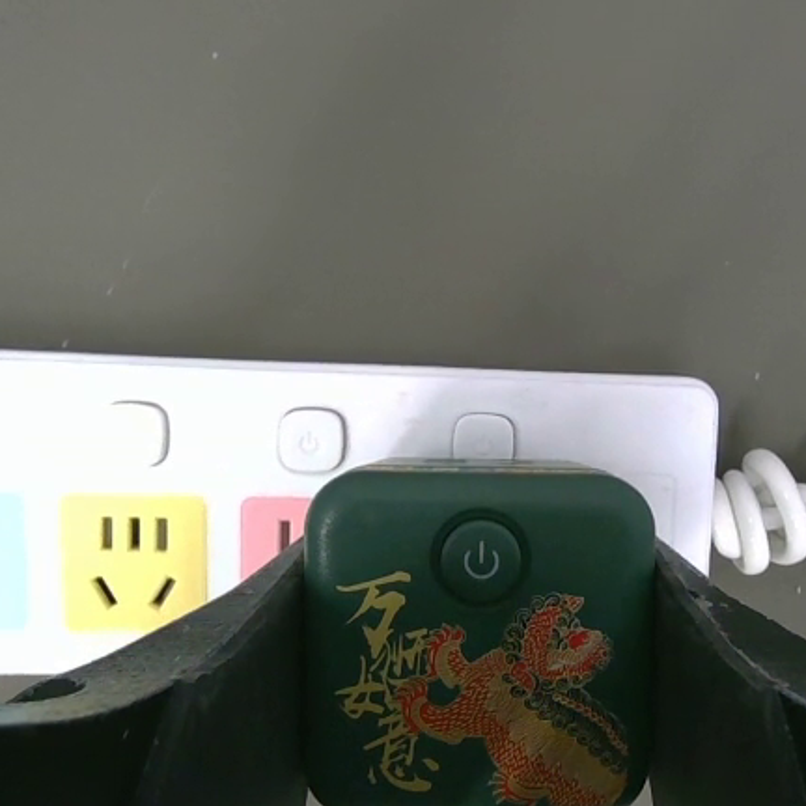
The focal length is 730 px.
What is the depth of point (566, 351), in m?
0.206
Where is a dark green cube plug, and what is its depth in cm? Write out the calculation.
Pixel: (478, 592)
Edges: (306, 639), (650, 639)
Span in pixels = 650 - 306 = 344 px
Real span ≈ 5.5 cm
Distance from the camera = focal length * real span / span in pixels = 730 * 5.5 / 344 = 11.7 cm
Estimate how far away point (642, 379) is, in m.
0.181
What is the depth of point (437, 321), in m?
0.201
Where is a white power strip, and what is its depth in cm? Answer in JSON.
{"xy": [60, 471], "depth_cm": 16.6}
